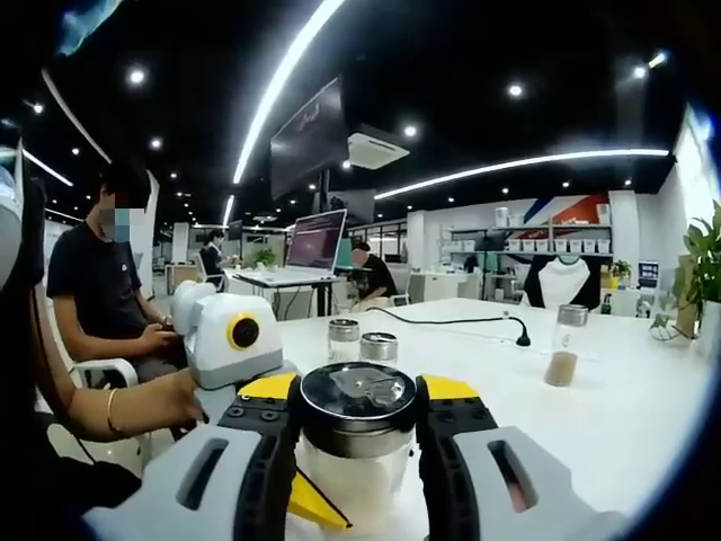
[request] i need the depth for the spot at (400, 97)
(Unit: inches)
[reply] Approximately 89.2 inches
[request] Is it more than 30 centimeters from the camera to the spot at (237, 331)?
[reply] No
